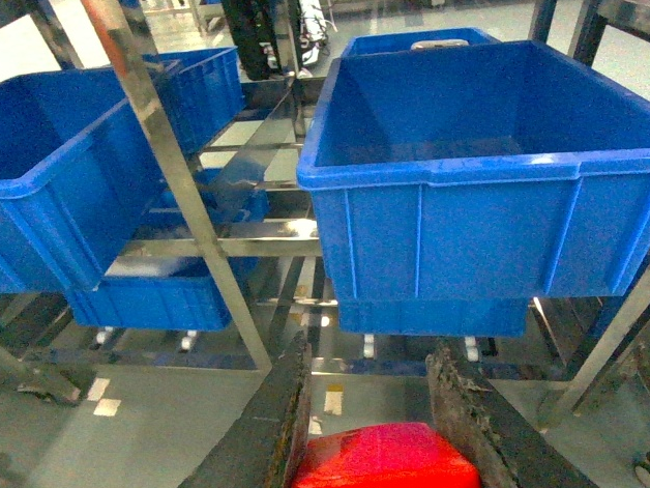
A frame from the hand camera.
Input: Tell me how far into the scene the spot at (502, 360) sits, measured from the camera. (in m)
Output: About 1.090 m.
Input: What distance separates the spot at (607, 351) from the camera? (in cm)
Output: Its depth is about 75.4 cm.
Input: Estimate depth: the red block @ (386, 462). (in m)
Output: Around 0.073 m.
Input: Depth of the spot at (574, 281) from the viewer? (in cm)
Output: Roughly 43.1 cm.
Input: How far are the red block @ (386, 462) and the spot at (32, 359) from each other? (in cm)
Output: It's about 125.0 cm.
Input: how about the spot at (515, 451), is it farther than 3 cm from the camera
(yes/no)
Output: yes
